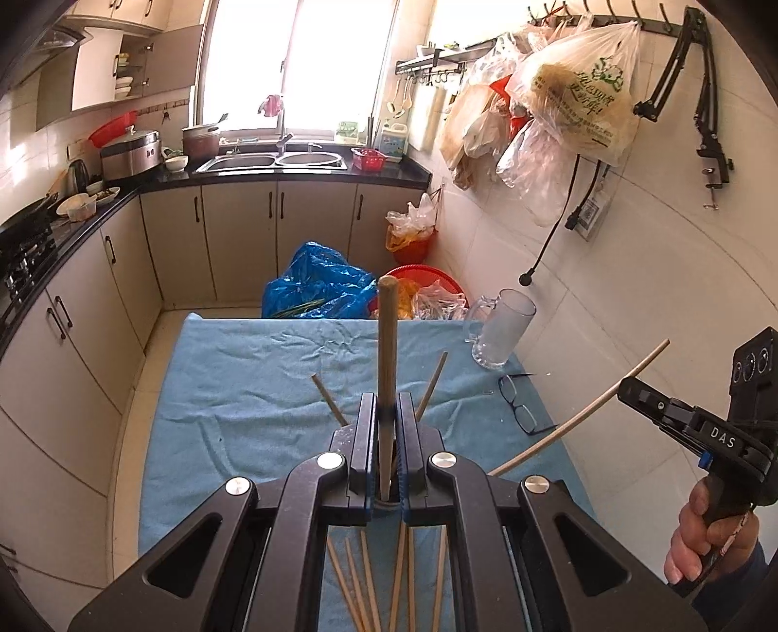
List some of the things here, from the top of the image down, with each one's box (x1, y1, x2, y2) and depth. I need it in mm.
white plastic bag: [463, 94, 510, 158], 715 mm
white plastic bag: [496, 121, 575, 227], 554 mm
metal cooking pot: [182, 124, 220, 161], 1137 mm
red plastic basket: [352, 148, 386, 171], 1265 mm
stainless steel sink: [275, 152, 346, 169], 1317 mm
stainless steel sink: [195, 153, 275, 173], 1254 mm
white plastic bag: [386, 193, 436, 241], 1149 mm
blue plastic bag: [262, 242, 377, 319], 890 mm
red plastic basket: [368, 264, 465, 313], 1015 mm
white plastic bag: [412, 280, 467, 320], 982 mm
clear glass mug: [464, 289, 537, 369], 502 mm
black eyeglasses: [498, 373, 556, 436], 495 mm

